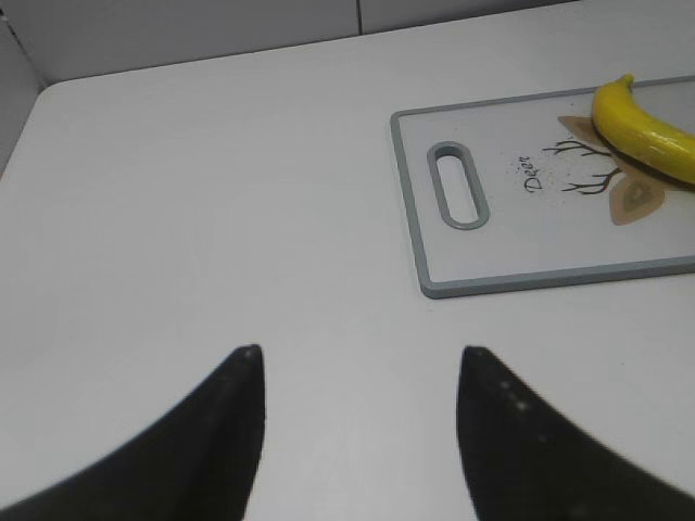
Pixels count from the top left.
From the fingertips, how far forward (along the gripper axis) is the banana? Around 35.4 centimeters forward.
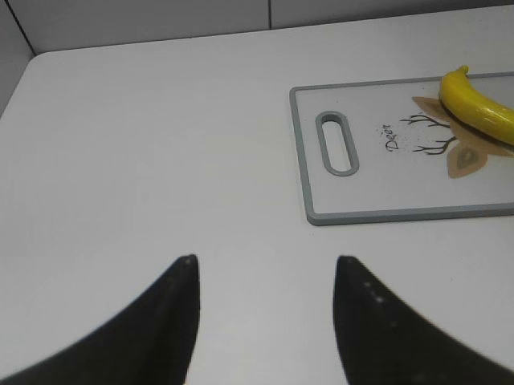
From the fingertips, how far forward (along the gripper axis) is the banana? Around 33.7 centimeters forward.
